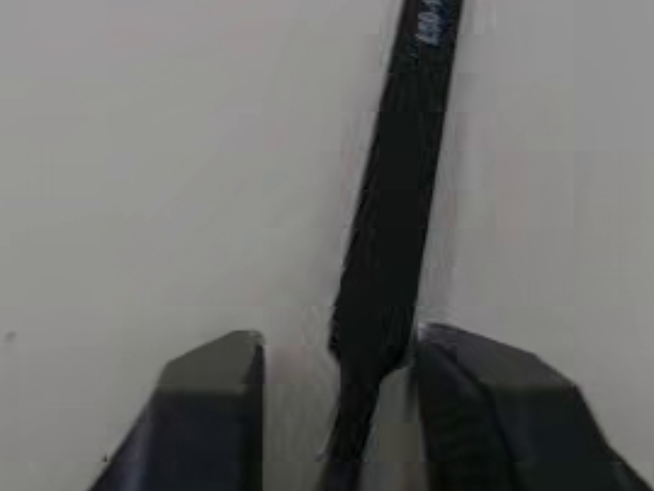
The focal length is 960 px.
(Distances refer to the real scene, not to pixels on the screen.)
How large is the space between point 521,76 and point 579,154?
0.014 meters

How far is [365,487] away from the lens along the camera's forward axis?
0.307ft

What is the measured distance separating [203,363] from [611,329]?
0.050m

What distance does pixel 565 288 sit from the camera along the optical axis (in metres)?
0.112

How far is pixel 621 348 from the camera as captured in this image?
0.356 ft

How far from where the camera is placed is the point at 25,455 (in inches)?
3.62

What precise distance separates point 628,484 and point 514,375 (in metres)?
0.014

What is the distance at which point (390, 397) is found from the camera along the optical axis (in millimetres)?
100

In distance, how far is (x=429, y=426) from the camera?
0.094 meters

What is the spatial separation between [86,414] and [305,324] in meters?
0.025

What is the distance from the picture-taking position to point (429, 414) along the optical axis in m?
0.094

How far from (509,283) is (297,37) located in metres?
0.044

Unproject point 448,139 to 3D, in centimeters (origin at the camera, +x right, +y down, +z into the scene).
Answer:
(1.5, -1.3, 12.3)

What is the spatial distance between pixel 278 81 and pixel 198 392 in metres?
0.060

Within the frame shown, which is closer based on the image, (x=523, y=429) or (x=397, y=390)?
(x=523, y=429)

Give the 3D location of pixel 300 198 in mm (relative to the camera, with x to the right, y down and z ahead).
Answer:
(-3, -6, 114)

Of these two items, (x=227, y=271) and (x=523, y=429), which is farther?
(x=227, y=271)

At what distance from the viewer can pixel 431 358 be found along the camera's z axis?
0.093 m

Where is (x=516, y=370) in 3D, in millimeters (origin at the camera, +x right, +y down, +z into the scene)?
(16, 10, 81)

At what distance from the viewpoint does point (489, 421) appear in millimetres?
74

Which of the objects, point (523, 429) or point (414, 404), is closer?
point (523, 429)
